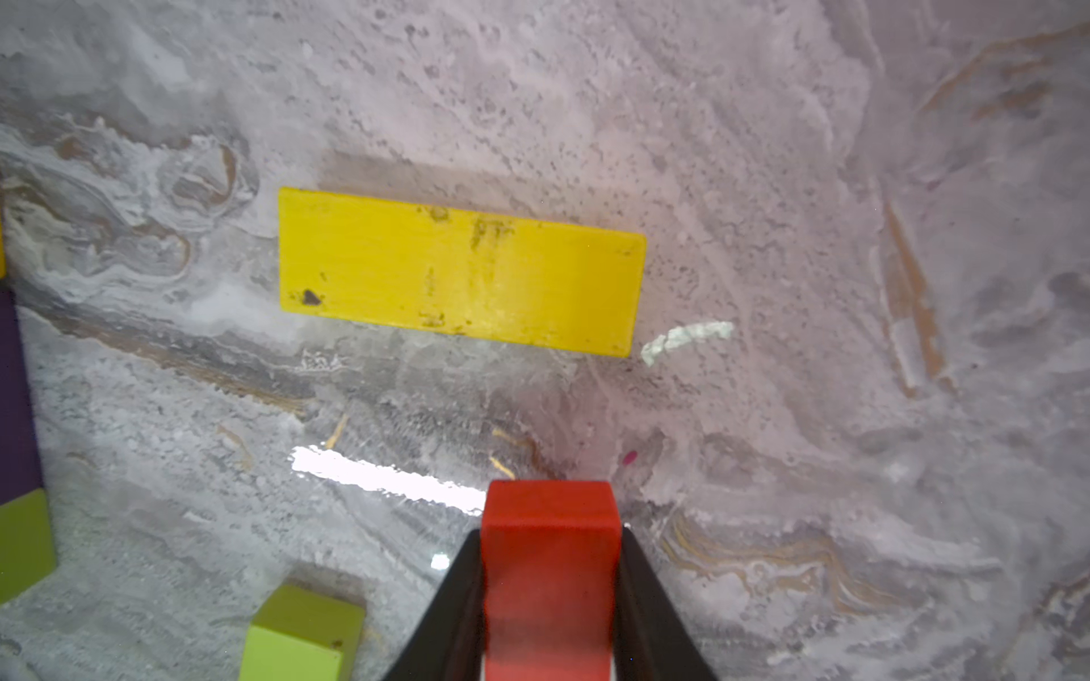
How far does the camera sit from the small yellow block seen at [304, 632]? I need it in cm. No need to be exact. 12 cm
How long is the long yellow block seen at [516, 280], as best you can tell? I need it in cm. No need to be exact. 9 cm
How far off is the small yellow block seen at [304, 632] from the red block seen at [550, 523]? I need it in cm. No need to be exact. 9 cm
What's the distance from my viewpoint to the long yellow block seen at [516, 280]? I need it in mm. 93 mm
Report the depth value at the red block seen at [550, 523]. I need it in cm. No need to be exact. 8 cm
